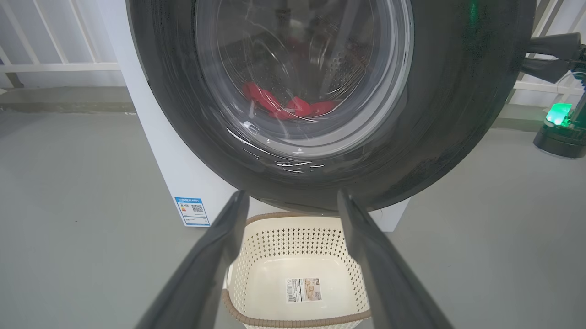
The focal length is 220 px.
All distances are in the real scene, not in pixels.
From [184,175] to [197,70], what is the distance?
0.248m

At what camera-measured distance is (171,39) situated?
331 millimetres

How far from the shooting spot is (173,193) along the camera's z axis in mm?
559

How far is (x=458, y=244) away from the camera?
0.647m

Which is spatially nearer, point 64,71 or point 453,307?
point 453,307

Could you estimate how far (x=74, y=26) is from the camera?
108.9cm

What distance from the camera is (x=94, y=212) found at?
0.712 meters

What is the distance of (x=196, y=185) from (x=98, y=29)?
1.256 meters

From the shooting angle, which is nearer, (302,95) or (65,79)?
(302,95)

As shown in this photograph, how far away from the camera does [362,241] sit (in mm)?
77

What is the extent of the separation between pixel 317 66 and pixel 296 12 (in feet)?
0.325

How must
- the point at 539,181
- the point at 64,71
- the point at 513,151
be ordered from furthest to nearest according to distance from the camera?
the point at 64,71 > the point at 513,151 > the point at 539,181

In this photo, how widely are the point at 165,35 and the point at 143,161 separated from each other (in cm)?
77.2

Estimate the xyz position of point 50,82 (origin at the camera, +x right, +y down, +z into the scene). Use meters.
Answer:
(-1.567, -0.610, 1.328)

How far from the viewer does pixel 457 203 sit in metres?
0.781

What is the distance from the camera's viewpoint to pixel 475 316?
494 millimetres

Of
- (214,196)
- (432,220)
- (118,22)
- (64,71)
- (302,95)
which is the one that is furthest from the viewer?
(64,71)

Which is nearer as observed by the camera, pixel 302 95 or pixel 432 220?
pixel 302 95

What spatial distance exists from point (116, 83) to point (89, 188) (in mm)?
935

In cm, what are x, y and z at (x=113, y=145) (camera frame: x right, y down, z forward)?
(-85.8, -14.8, 103.1)

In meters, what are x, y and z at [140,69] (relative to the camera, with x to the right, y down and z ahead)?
(-0.266, -0.187, 0.374)

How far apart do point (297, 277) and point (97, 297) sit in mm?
481

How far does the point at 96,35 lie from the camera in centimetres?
112.2
